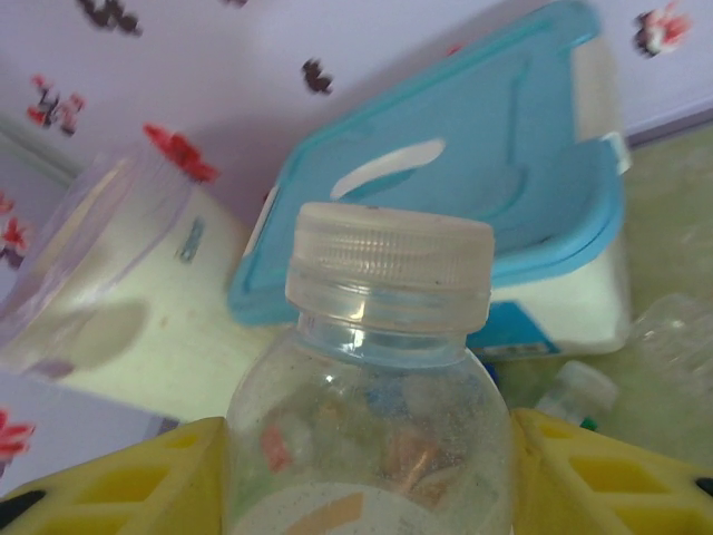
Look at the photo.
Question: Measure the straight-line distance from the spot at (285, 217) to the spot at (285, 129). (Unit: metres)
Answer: 0.170 m

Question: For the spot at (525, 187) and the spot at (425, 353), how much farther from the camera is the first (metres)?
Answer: 0.164 m

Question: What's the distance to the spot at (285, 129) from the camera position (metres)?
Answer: 0.541 m

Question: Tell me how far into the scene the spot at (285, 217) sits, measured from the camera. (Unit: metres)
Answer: 0.425 m

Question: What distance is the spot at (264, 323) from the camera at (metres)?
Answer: 0.374 m

